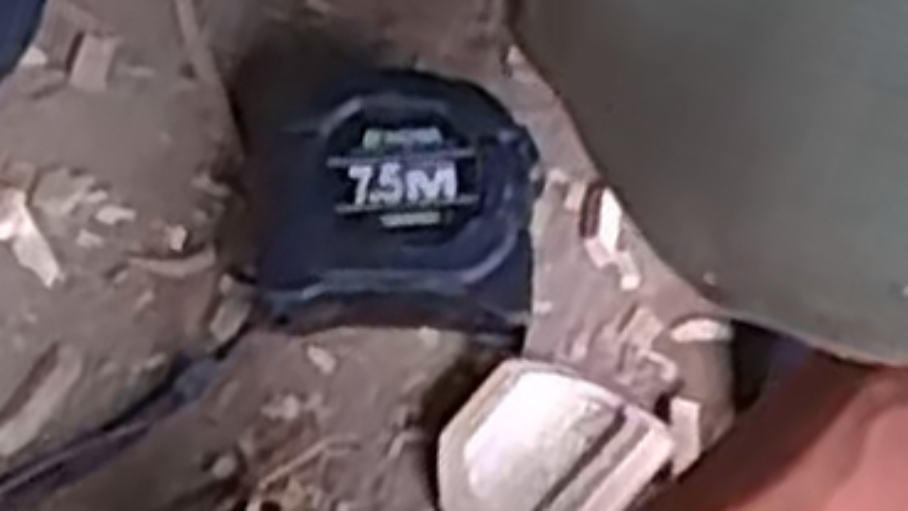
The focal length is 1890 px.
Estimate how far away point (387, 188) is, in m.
0.568
